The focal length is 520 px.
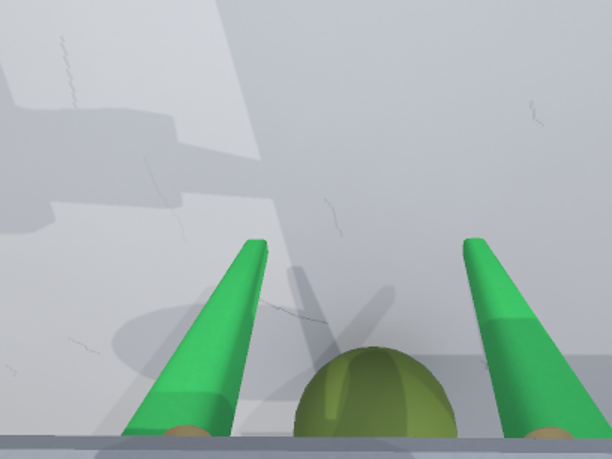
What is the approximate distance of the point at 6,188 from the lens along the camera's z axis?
4.62 inches

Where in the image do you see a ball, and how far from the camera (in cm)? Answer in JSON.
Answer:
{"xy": [375, 398], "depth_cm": 11.5}

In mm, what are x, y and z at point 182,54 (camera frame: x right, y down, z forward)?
(-23, -32, 95)

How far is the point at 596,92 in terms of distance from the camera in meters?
0.092

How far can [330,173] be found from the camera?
0.108m

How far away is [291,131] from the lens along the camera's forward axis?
0.337ft

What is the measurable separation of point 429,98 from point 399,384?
0.064 metres

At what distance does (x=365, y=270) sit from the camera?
125 millimetres

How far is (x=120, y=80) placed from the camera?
3.90 inches

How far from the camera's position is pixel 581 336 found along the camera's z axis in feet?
0.439

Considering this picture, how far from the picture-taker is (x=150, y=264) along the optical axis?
0.129m

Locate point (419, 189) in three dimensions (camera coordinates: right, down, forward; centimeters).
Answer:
(2.4, -0.9, 10.9)
